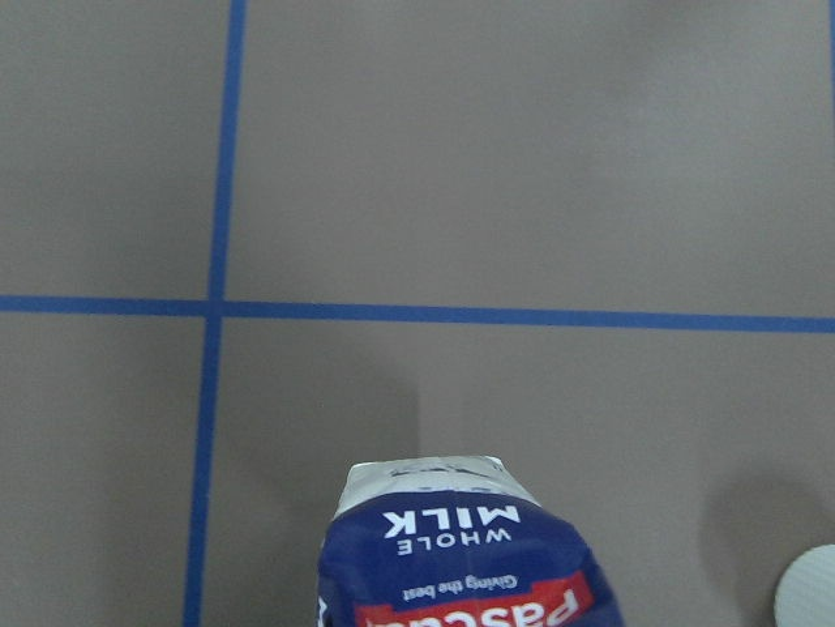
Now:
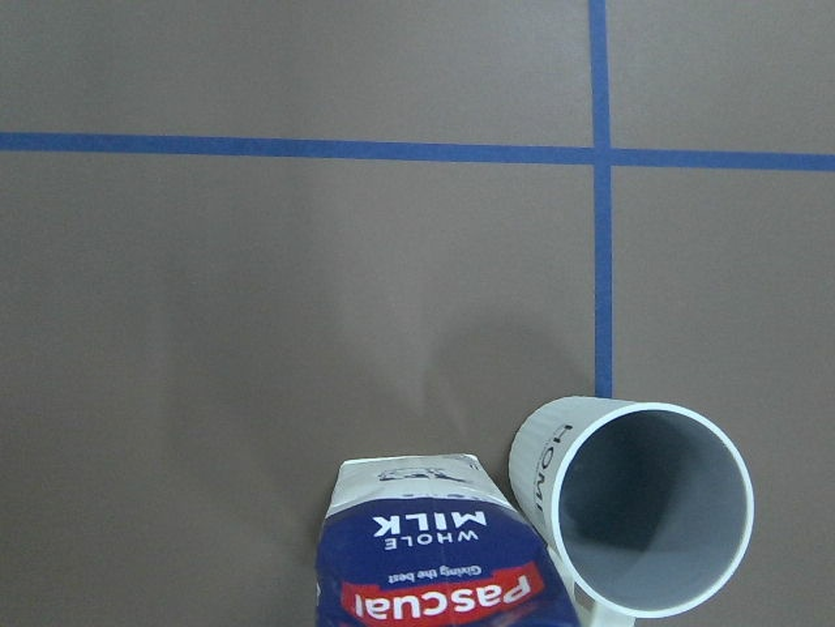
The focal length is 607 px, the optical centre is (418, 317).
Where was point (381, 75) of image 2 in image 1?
[668, 255]
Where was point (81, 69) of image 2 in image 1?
[412, 250]
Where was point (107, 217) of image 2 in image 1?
[436, 382]
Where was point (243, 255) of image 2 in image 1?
[553, 416]
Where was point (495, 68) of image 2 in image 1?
[765, 249]
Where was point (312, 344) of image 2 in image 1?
[613, 496]
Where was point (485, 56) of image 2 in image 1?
[757, 239]
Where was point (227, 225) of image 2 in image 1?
[539, 390]
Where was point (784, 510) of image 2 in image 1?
out of view
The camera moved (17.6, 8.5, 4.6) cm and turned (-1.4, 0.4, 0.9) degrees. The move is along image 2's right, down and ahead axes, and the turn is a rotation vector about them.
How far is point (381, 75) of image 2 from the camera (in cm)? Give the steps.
Same point in image 1: (668, 255)
Lens distortion: small
Corrected for the turn = (668, 255) rotated by (1.4, -0.4, -0.9) degrees = (663, 236)
Parallax in x = 663 − 381 = 282 px
Pixels from centre = 663 − 418 = 245 px
Depth = (focal length × move right − pixels from centre × move ahead) ÷ parallax = (607 × 17.6 − 245 × 4.6) ÷ 282 = (10683.2 − 1127) ÷ 282 = 9556.2 ÷ 282 = 33.9 cm
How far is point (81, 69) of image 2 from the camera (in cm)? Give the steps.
Same point in image 1: (412, 250)
Lens distortion: small
Corrected for the turn = (412, 250) rotated by (1.4, -0.4, -0.9) degrees = (407, 235)
Parallax in x = 407 − 81 = 326 px
Pixels from centre = 407 − 418 = -11 px
Depth = (focal length × move right − pixels from centre × move ahead) ÷ parallax = (607 × 17.6 − (-11) × 4.6) ÷ 326 = (10683.2 − (-50.6)) ÷ 326 = 10733.8 ÷ 326 = 32.9 cm
